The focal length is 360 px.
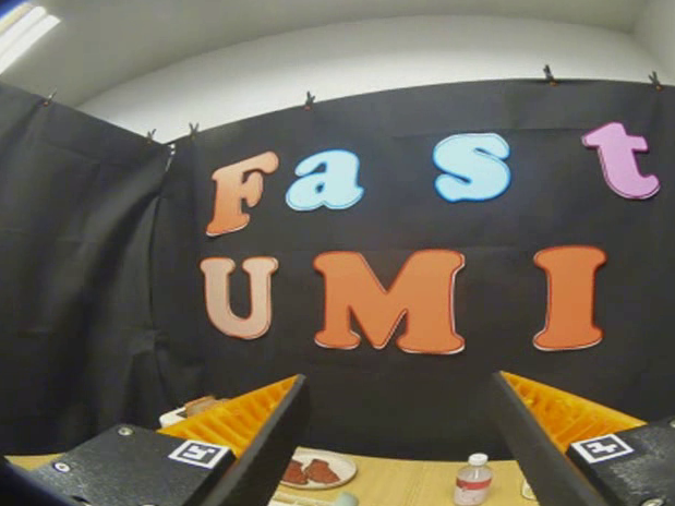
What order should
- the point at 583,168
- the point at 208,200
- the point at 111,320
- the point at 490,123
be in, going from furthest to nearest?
1. the point at 208,200
2. the point at 111,320
3. the point at 490,123
4. the point at 583,168

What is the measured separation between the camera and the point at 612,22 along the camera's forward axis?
3.336ft

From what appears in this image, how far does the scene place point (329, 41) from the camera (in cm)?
146.0

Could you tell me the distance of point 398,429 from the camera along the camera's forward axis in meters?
0.780

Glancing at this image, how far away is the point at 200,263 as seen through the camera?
111.4 centimetres

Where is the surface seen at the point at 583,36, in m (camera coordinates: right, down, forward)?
(1.107, -1.207, 1.081)

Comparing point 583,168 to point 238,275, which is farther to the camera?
point 238,275

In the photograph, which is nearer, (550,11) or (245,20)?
(550,11)

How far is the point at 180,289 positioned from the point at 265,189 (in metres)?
0.468

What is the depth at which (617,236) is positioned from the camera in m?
0.592

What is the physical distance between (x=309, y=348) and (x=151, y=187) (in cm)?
79.5

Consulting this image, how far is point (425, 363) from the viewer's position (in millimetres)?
763

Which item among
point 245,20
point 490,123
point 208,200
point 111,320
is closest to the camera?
point 490,123

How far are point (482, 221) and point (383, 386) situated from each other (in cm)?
50.3

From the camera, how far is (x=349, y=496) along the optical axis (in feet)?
1.933

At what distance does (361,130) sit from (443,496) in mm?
1041

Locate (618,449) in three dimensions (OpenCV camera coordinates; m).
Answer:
(0.067, 0.058, 0.055)

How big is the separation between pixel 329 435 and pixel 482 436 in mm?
406

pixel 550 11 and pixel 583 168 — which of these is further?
pixel 550 11

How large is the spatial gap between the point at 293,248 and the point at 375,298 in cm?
27.1

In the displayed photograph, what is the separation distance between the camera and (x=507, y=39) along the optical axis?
1.201m

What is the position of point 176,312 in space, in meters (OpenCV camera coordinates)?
(-0.525, 0.214, 1.058)

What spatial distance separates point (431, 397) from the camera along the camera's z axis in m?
0.752
